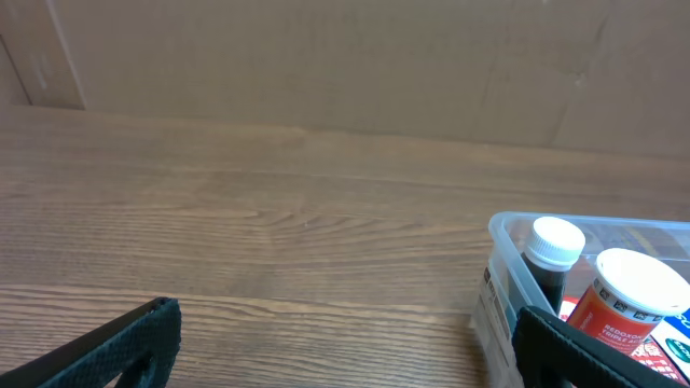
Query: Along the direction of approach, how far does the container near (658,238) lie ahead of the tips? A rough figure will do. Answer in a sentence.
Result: In the gripper's forward direction, the gap from the tips to the container near (658,238) measures 15 cm.
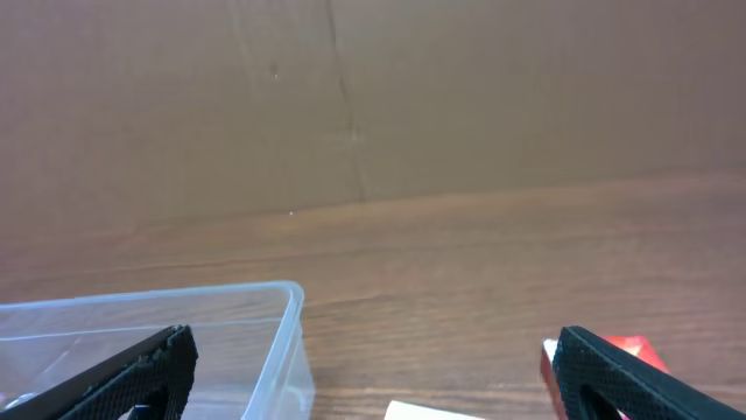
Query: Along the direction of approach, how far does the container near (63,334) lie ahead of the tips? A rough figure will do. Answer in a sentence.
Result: In the gripper's forward direction, the gap from the tips to the container near (63,334) measures 18 cm.
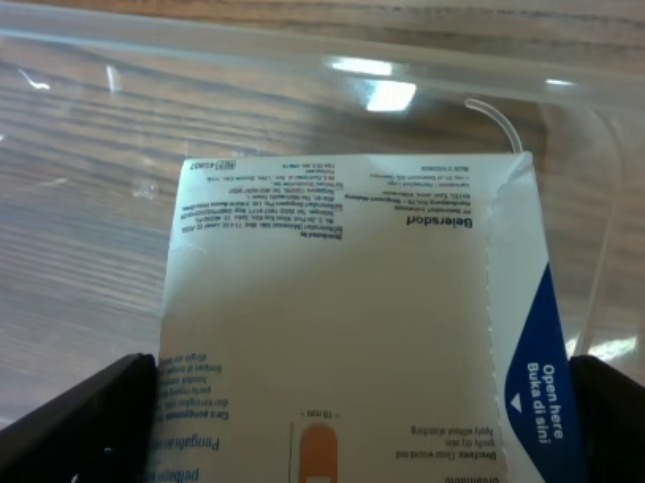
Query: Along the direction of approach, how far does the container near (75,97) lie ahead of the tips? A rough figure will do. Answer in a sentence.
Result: In the gripper's forward direction, the gap from the tips to the container near (75,97) measures 13 cm.
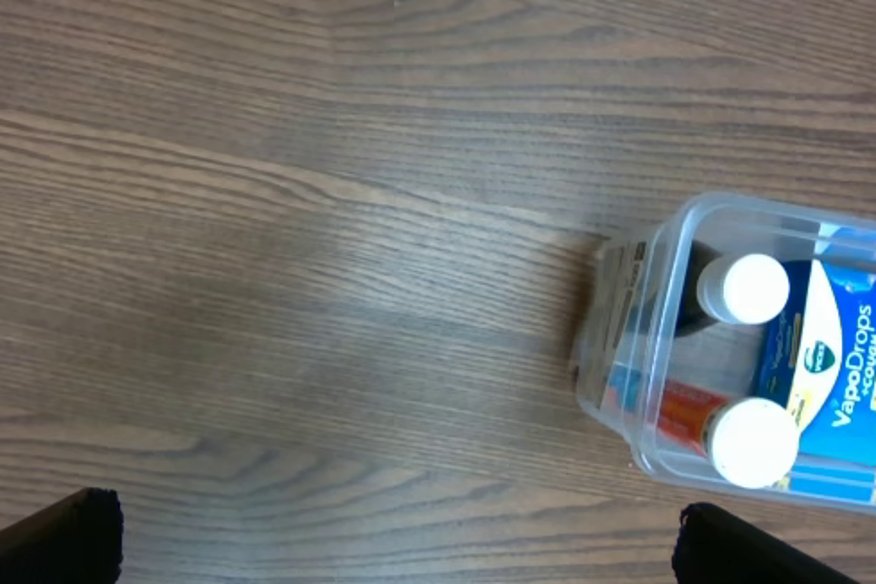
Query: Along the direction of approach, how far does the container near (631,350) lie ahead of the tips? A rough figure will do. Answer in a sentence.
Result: In the gripper's forward direction, the gap from the tips to the container near (631,350) measures 17 cm.
